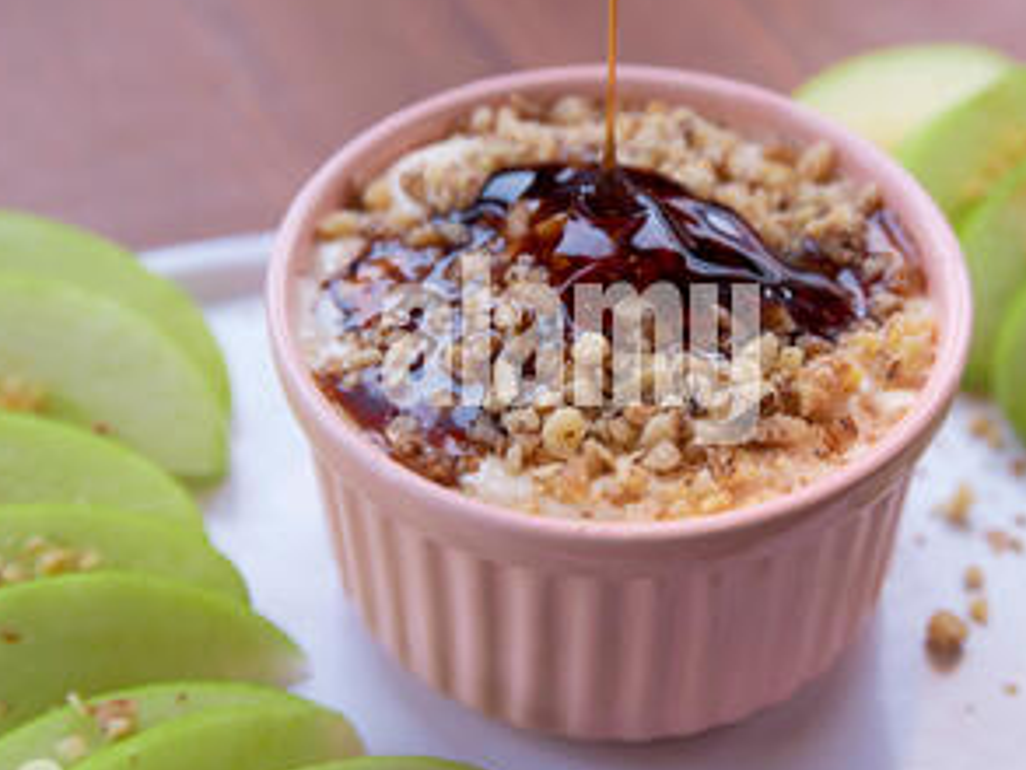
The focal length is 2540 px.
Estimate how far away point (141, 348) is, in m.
0.378
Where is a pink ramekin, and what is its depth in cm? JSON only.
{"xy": [618, 579], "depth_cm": 32.3}
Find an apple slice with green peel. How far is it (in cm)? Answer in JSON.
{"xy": [29, 673], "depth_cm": 33.3}
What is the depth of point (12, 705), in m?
0.333
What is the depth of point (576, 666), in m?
0.339
